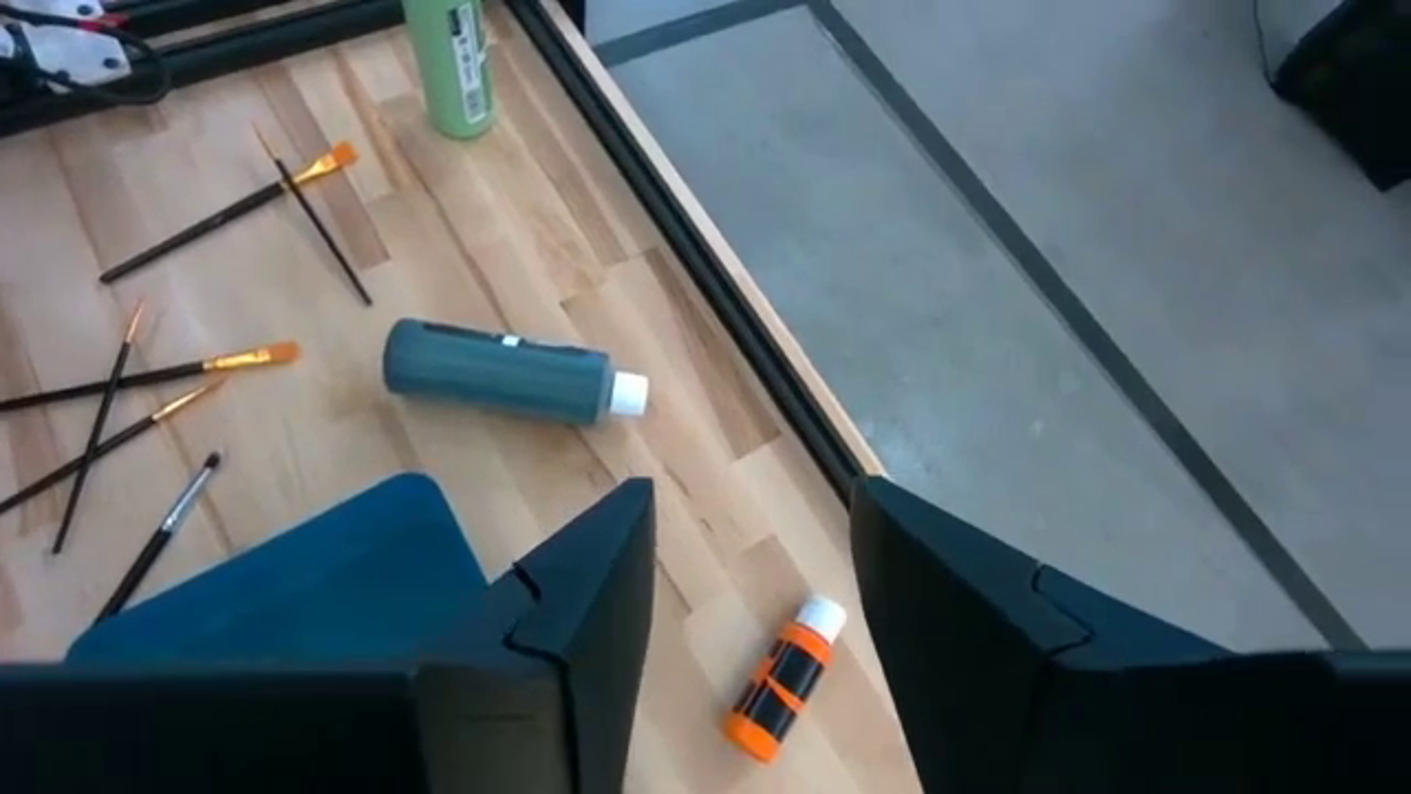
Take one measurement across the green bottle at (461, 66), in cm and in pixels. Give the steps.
Actual size ≈ 4.8 cm
Edges: (419, 71), (487, 63)
Apparent size = √((487 − 419)² + (71 − 63)²) = 68 px
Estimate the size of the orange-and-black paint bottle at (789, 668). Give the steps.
Actual size ≈ 9.8 cm
Edges: (744, 748), (828, 601)
Apparent size = √((828 − 744)² + (748 − 601)²) = 169 px
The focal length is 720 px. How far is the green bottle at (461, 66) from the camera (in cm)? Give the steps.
Depth = focal length × actual size / apparent size = 720 × 4.8 / 68 = 50.8 cm
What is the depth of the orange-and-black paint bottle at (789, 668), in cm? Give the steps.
Depth = focal length × actual size / apparent size = 720 × 9.8 / 169 = 41.8 cm
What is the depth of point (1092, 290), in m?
1.744
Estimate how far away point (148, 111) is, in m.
0.524
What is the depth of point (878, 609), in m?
0.096
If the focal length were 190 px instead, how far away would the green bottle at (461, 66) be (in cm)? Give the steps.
Depth = focal length × actual size / apparent size = 190 × 4.8 / 68 = 13.4 cm
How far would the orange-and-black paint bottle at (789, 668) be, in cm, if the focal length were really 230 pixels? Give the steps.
Depth = focal length × actual size / apparent size = 230 × 9.8 / 169 = 13.3 cm
